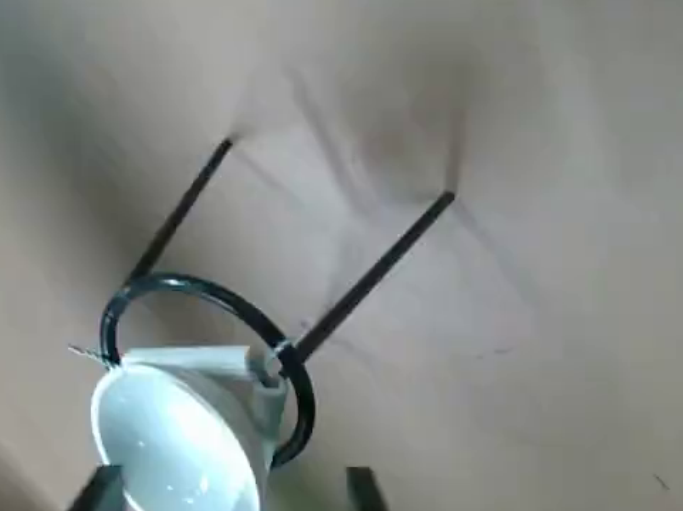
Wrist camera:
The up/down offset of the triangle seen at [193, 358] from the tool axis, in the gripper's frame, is 3.4 centimetres up.
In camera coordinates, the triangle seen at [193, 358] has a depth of 16.4 centimetres.
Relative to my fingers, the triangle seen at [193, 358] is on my left.
